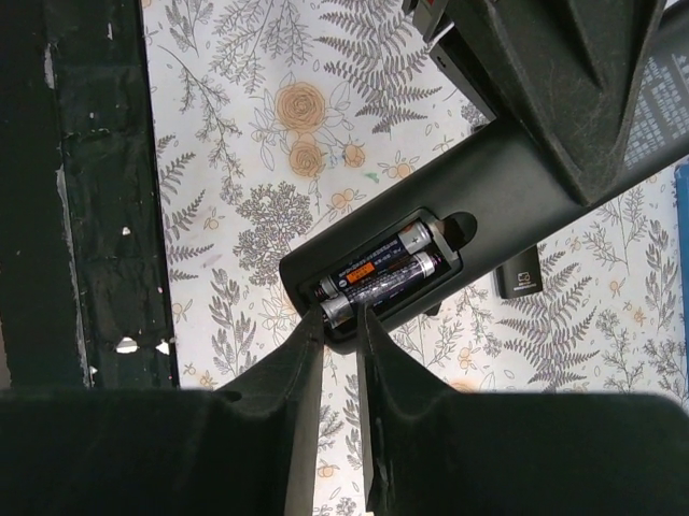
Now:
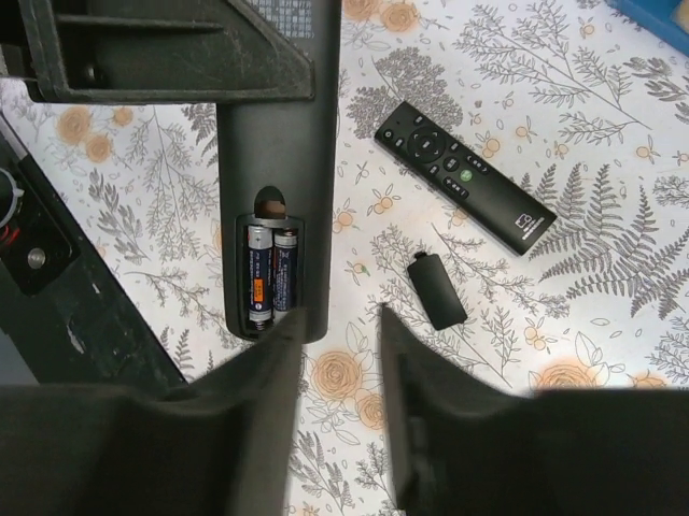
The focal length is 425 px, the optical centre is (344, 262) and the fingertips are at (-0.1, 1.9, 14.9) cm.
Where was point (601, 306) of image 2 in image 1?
[517, 365]
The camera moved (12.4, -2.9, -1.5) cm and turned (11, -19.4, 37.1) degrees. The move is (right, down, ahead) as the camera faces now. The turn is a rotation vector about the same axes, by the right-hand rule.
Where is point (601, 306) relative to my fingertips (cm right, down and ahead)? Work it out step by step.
Same point in image 1: (517, 365)
Lens distortion: small
Without the rotation = (517, 365) rotated by (-11, 19.4, -37.1) degrees = (795, 266)
Shift in x = 795 - 601 = 194 px
Pixels from centre = 795 - 344 = 451 px
Depth = (focal length × move right - pixels from centre × move ahead) / shift = (425 × 12.4 - 451 × (-1.5)) / 194 = (5270 - (-676.5)) / 194 = 5946.5 / 194 = 30.7 cm
Right of the camera ≈ 18.8 cm
Down from the camera ≈ 3.2 cm
From the fingertips = (right, down, depth) - fingertips = (18.8, 3.2, 30.7) - (-0.1, 1.9, 14.9) = (18.9, 1.3, 15.8) cm
Between the fingers? no
